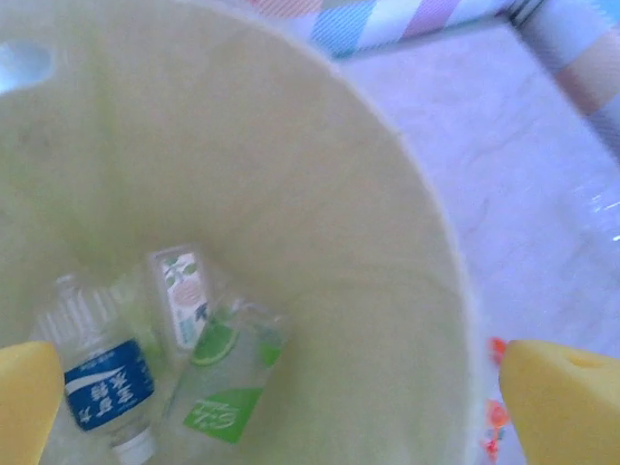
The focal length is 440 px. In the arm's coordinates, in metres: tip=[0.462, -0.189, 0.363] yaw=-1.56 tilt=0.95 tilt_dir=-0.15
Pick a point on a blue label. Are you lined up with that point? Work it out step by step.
Blue label: at (103, 387)
Spot straight below the gripper: (207, 405)
Error right in the picture: about -0.075 m
Error up in the picture: about 0.014 m
Picture right, in the arm's axes = (cos(yaw), sin(yaw)) = (cos(-1.56), sin(-1.56)) = (0.011, -1.000)
Picture up, in the arm's axes = (-sin(yaw), cos(yaw)) = (1.000, 0.011)
Move = error right * picture right + error up * picture up = -0.075 * (0.011, -1.000) + 0.014 * (1.000, 0.011) = (0.013, 0.075) m
Goal = tip + move = (0.462, -0.189) + (0.013, 0.075) = (0.475, -0.114) m
Length of the move = sqrt(0.013^2 + 0.075^2) = 0.076 m
Lined up (within 0.02 m)? 0.076 >= 0.02, so no
